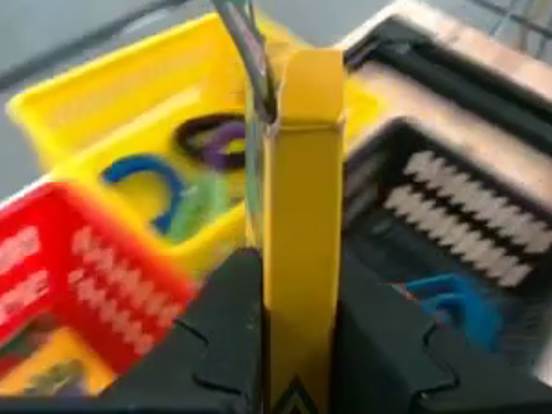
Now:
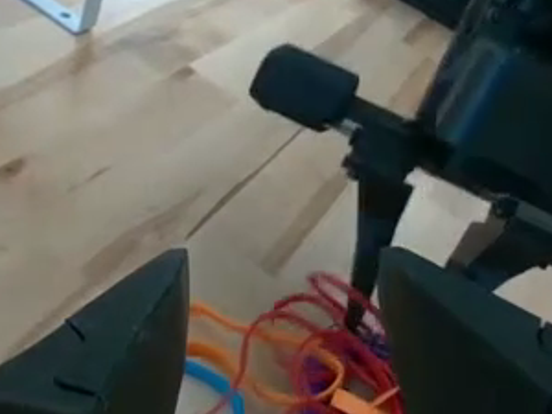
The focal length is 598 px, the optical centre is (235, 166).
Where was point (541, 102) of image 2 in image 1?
moved
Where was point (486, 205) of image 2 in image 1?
out of view
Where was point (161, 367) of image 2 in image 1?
on the gripper
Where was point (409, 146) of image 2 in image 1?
out of view
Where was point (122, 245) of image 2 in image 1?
out of view
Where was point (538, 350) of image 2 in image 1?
on the gripper
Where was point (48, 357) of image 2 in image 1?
on the gripper
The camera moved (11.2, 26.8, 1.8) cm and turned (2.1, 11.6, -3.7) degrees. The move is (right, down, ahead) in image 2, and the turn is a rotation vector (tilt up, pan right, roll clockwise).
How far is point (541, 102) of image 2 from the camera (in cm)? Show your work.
Match in image 1: it moved, so can't triangulate
Depth by eye: about 17.7 cm
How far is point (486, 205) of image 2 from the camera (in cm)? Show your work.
Match in image 1: out of view, so can't triangulate
Depth by eye: about 38.9 cm
